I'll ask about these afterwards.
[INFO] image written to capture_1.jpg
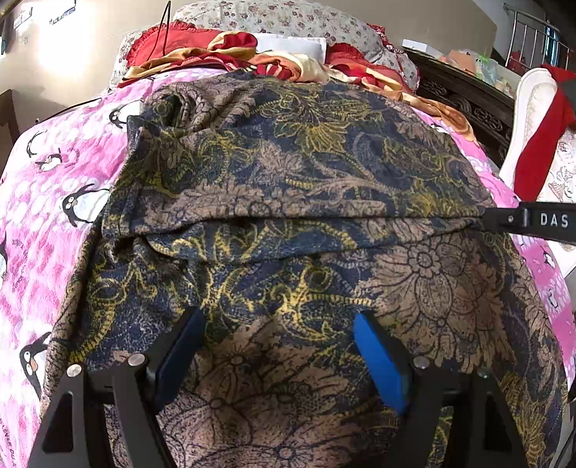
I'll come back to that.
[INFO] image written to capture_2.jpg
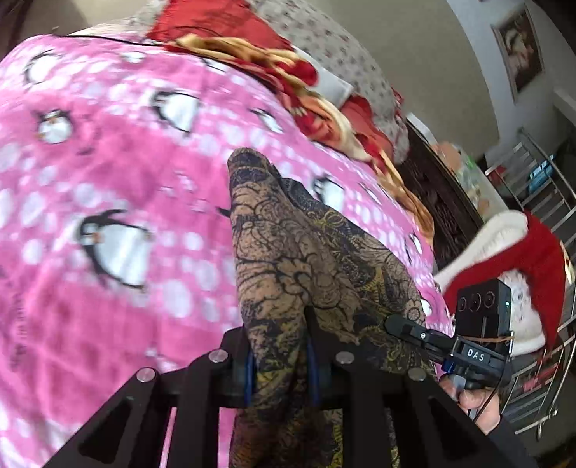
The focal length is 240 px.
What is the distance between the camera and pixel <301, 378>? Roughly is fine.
8 centimetres
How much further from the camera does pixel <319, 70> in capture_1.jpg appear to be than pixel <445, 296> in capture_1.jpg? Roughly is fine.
22 centimetres
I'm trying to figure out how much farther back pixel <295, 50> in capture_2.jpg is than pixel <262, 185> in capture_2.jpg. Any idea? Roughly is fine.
50 centimetres
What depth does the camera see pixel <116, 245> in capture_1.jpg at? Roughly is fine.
11 centimetres
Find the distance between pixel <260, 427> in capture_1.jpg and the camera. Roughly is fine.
7 centimetres
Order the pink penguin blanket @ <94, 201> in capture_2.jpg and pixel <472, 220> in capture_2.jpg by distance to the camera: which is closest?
the pink penguin blanket @ <94, 201> in capture_2.jpg
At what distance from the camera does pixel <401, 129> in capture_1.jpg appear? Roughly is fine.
24 centimetres
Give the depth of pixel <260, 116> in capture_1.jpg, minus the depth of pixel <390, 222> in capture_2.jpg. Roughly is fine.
-11 centimetres
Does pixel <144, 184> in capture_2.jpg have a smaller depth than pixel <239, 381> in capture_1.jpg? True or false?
false
